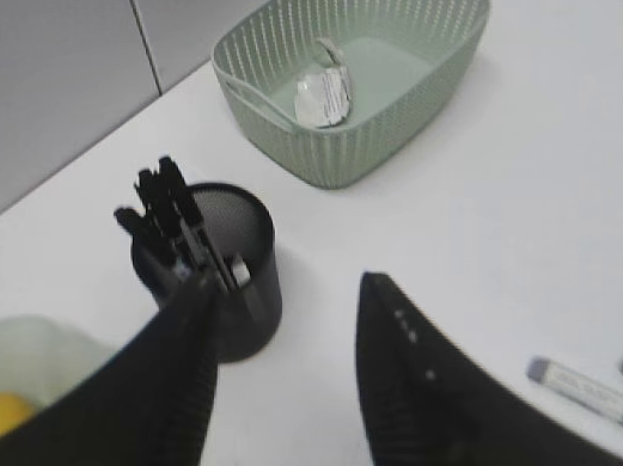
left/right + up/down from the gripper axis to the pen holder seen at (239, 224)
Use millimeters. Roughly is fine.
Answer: left 24 millimetres and down 95 millimetres
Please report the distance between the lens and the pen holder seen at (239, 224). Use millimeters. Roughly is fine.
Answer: about 362 millimetres
